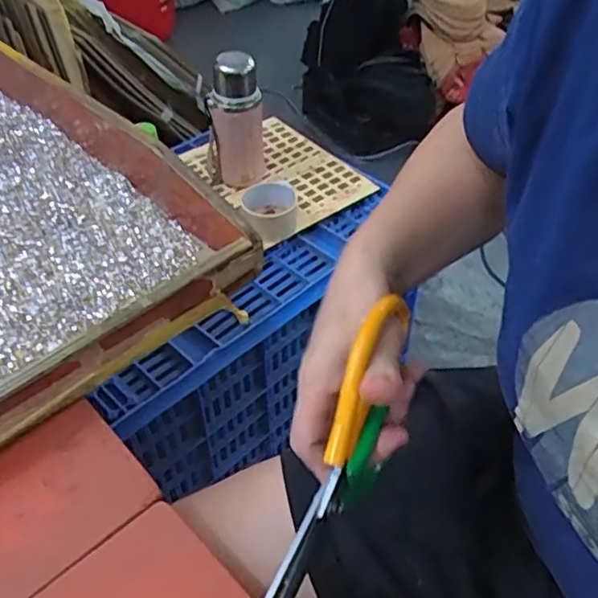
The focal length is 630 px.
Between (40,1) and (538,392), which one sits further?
(40,1)

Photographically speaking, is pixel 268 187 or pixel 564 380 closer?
pixel 564 380

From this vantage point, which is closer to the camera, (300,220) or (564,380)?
(564,380)

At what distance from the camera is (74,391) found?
419 mm

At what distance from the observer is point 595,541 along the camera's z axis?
0.289 metres

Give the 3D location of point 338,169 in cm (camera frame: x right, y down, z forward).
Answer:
(7.0, -22.9, 111.2)

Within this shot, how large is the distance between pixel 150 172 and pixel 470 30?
154.0 cm

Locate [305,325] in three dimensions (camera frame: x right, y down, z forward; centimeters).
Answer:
(1.0, 4.0, 95.7)

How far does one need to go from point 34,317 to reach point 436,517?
1.048ft

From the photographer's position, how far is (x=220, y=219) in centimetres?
50.7

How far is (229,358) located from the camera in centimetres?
84.1

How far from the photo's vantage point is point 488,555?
16.81 inches

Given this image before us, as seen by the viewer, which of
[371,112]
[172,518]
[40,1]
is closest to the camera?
[172,518]

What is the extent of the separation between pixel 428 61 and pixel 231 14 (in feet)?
3.866

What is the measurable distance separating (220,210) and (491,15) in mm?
1707

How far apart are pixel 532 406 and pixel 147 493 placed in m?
0.227

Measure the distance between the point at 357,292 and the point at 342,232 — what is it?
67.3 centimetres

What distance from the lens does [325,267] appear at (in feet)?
3.177

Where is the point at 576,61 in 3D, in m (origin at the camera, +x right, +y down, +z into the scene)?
(0.120, -0.103, 0.273)

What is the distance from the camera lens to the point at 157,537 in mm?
362

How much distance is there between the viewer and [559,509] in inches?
12.58

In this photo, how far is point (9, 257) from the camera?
1.680ft

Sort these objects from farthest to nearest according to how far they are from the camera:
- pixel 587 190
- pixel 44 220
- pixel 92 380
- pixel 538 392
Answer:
pixel 44 220
pixel 92 380
pixel 538 392
pixel 587 190
